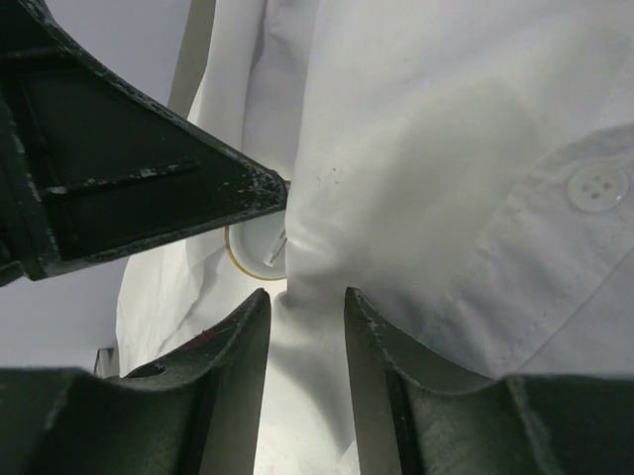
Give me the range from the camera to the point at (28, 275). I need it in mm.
108
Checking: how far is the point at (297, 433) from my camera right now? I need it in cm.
16.5
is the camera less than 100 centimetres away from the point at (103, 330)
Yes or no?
Yes.
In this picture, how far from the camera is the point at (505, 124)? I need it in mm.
99
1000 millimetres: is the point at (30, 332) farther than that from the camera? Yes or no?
No.
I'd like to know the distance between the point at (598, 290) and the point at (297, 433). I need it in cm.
13.0
